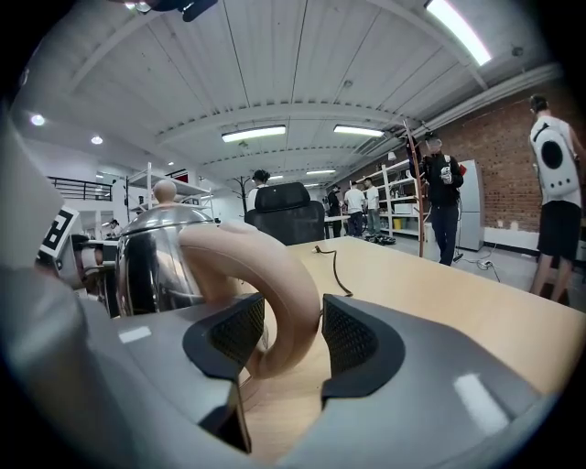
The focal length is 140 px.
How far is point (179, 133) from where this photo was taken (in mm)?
1480

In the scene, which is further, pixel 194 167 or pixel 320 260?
pixel 194 167

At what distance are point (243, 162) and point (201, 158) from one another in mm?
1094

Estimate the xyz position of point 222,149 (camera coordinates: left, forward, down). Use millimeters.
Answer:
(1489, 2566, -1770)

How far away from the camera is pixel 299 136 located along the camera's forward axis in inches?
103.03

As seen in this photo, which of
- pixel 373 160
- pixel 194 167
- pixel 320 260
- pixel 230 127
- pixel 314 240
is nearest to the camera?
pixel 320 260

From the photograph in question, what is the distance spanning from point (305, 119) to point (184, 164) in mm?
2615

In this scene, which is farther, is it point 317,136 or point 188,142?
point 317,136

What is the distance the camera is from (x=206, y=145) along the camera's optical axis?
87.38 inches

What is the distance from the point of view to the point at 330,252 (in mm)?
479

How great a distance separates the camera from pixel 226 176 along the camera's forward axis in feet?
13.746

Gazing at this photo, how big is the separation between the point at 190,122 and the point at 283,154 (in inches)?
91.04

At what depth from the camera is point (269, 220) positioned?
709mm

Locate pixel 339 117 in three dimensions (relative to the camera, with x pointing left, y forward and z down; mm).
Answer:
(-833, 1960, -2000)

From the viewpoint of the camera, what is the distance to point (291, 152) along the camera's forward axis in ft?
10.788

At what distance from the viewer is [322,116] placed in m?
1.948

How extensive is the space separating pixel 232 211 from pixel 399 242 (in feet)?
15.390

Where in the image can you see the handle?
(275, 283)
